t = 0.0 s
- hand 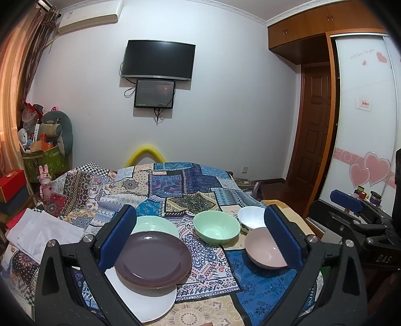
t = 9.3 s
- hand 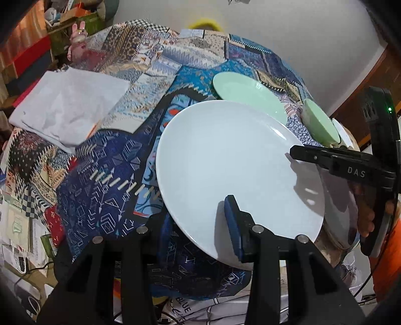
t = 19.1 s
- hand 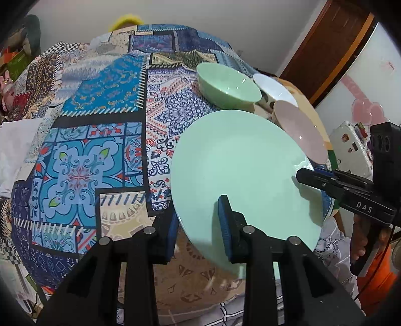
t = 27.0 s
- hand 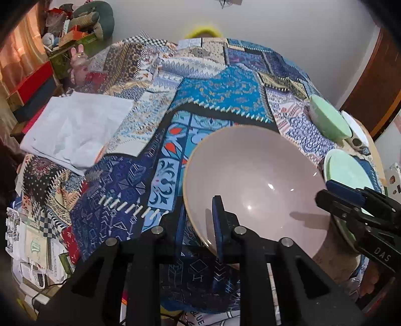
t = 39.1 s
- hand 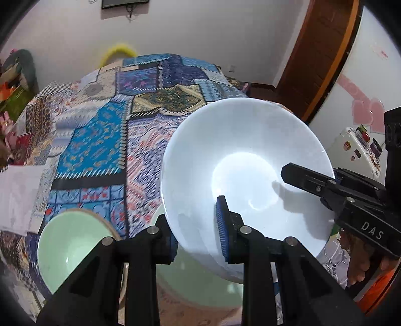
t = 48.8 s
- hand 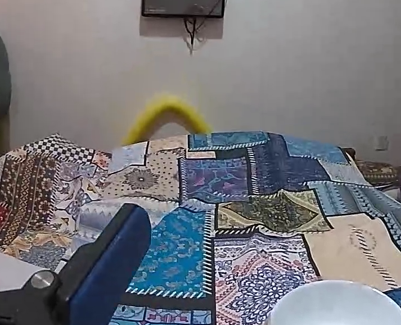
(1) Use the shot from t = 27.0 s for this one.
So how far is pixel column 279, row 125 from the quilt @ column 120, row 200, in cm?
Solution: 29.2cm
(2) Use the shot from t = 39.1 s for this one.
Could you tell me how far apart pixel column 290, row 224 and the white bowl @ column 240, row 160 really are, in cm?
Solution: 7.8cm
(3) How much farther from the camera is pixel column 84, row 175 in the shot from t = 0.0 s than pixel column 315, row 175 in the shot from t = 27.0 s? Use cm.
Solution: 62.4cm
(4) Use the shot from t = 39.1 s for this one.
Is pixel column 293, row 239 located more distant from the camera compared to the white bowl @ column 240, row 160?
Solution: nope
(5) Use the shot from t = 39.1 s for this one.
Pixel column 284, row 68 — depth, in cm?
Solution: 163.1cm
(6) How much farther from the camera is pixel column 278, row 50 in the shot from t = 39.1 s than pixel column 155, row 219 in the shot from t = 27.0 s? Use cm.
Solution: 130.7cm
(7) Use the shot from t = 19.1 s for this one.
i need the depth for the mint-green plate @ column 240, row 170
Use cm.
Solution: 15.1cm
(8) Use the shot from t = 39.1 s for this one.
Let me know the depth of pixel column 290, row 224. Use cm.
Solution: 11.5cm
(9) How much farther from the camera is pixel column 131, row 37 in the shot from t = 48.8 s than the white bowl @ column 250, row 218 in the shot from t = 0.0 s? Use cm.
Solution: 104.6cm
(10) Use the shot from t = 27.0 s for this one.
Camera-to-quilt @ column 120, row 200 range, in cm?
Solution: 14.9cm
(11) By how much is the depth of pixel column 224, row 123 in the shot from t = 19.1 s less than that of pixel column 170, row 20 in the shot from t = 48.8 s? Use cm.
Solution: 137.2cm
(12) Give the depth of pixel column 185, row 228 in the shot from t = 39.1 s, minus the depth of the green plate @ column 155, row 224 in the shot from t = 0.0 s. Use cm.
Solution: -36.8cm
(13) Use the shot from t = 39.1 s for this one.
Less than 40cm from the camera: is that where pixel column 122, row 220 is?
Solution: yep
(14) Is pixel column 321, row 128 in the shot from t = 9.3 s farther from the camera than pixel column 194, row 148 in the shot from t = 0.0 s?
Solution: nope
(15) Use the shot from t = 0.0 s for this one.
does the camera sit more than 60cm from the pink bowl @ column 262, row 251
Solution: nope
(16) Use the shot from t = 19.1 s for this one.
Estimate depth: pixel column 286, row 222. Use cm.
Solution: 13.0cm
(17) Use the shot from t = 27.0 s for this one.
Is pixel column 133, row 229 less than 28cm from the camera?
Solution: yep
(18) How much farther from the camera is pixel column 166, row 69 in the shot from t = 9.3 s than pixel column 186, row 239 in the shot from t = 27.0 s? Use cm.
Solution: 25.5cm
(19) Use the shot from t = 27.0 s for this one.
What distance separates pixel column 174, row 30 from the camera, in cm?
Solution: 97.6cm
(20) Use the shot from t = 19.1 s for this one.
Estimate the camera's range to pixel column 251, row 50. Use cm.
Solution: 143.9cm
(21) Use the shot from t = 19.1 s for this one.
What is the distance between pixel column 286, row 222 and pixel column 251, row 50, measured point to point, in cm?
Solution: 200.0cm
